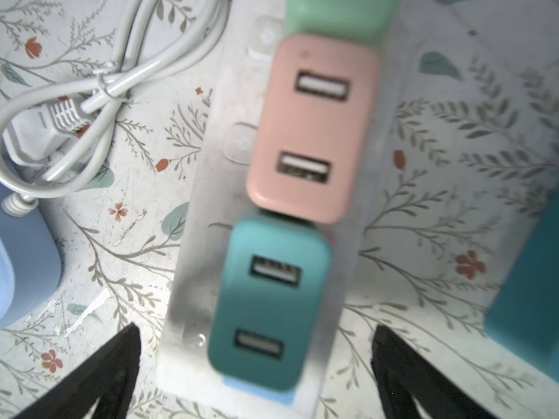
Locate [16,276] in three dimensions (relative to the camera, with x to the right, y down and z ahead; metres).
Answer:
(-0.134, 0.032, 0.107)

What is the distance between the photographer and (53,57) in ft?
0.413

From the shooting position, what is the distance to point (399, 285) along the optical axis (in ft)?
0.446

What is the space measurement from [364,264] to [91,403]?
0.124 metres

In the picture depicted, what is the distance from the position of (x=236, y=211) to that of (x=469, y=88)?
133 millimetres

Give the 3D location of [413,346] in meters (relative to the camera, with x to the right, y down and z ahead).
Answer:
(0.072, 0.070, 0.138)

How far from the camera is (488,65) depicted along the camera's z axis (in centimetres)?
12.9

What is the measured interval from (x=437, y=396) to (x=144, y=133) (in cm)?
16.2

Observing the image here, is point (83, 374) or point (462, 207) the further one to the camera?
point (462, 207)

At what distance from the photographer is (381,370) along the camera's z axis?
95 millimetres

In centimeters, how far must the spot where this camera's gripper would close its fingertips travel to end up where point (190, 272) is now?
3.8

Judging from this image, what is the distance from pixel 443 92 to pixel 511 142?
41 mm

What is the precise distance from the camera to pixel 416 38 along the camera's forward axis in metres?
0.127

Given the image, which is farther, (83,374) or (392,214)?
(392,214)

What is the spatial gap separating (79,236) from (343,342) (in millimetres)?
167

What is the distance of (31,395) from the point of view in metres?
0.140

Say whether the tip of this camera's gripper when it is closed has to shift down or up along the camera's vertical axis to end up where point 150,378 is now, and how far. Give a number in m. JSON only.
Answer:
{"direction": "down", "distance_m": 0.049}

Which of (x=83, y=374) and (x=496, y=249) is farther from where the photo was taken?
(x=496, y=249)

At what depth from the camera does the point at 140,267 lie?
135mm

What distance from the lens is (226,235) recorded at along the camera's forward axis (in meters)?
0.102

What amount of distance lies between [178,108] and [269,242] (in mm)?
110

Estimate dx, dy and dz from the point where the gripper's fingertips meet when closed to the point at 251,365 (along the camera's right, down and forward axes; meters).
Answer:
(0.003, -0.012, -0.036)

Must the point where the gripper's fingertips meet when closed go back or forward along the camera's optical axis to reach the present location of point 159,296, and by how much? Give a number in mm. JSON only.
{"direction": "forward", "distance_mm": 41}

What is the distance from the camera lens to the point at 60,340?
5.41 inches

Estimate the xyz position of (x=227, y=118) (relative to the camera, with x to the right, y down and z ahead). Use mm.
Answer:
(-23, -37, 99)
